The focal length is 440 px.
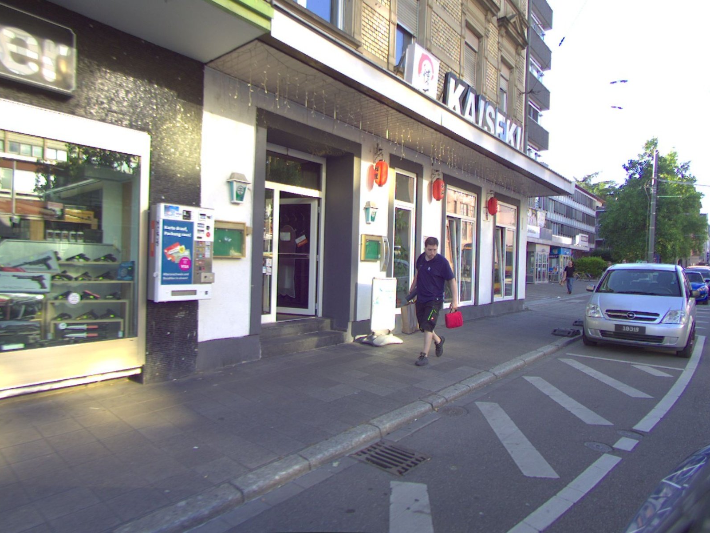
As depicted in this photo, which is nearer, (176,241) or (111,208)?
(176,241)

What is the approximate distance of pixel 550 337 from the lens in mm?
9174

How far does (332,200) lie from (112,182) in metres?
4.04

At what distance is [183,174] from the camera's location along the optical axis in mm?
5011

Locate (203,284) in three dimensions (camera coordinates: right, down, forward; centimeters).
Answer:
(-176, 19, 497)

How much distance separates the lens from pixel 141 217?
4.67m

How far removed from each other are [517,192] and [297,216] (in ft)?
23.7

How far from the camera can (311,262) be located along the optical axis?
803 centimetres

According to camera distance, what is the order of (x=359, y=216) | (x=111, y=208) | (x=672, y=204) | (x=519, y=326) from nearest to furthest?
1. (x=111, y=208)
2. (x=359, y=216)
3. (x=519, y=326)
4. (x=672, y=204)

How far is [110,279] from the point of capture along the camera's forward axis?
475 centimetres

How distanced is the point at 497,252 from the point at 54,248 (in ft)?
35.9

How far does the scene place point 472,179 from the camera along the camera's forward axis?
11396 mm

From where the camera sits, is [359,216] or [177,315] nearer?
[177,315]

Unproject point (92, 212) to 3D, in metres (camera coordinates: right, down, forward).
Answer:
(-3.16, -0.63, 5.08)

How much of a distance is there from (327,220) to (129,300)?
3919 millimetres

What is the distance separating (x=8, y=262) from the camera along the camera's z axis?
14.0 ft

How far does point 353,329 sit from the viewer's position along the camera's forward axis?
774 centimetres

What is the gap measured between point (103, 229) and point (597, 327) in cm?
838

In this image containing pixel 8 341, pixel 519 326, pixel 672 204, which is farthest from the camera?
pixel 672 204

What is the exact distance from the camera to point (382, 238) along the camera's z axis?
8106 mm

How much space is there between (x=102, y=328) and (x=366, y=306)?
4.39m

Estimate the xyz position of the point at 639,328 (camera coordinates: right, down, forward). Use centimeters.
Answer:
(493, 102, 808)

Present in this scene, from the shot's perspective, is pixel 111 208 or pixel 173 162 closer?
pixel 173 162
